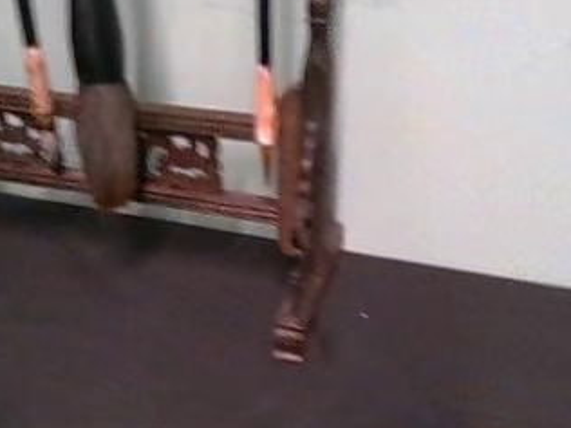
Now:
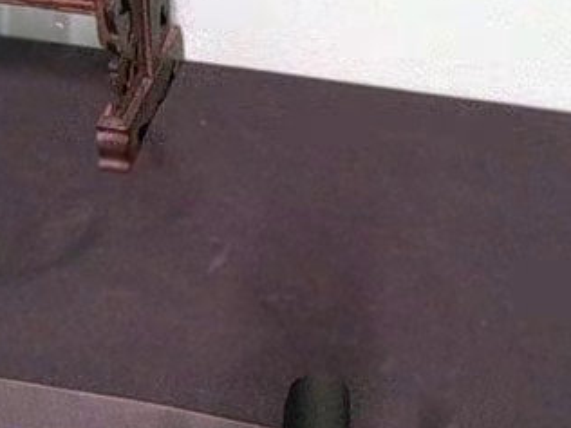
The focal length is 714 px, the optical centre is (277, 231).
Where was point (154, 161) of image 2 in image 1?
[323, 353]
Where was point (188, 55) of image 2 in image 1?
[347, 246]
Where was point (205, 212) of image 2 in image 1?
[371, 408]
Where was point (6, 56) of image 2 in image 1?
[189, 246]
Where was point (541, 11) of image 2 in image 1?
out of view
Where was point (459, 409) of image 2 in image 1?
out of view
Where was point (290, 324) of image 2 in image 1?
out of view
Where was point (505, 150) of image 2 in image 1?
out of view
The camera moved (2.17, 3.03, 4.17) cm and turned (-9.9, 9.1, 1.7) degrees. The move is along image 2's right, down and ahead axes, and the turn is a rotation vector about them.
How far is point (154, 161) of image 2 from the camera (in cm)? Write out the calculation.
Match in image 1: (323, 353)
Lens distortion: small
Corrected for the turn = (323, 353) rotated by (9.9, -9.1, -1.7) degrees = (211, 229)
Disparity in y = 229 - 161 = 68 px
Pixels from centre = 229 - 231 = -2 px
Depth = (focal length * move down - pixels from centre * move ahead) / disparity = (714 * 3.03 - (-2) * 4.17) / 68 = (2163.42 - (-8.34)) / 68 = 2171.76 / 68 = 31.9 cm
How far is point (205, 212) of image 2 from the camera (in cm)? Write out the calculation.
Match in image 1: (371, 408)
Lens distortion: small
Corrected for the turn = (371, 408) rotated by (9.9, -9.1, -1.7) degrees = (259, 279)
Disparity in y = 279 - 212 = 67 px
Pixels from centre = 279 - 231 = 48 px
Depth = (focal length * move down - pixels from centre * move ahead) / disparity = (714 * 3.03 - 48 * 4.17) / 67 = (2163.42 - 200.16) / 67 = 1963.26 / 67 = 29.3 cm
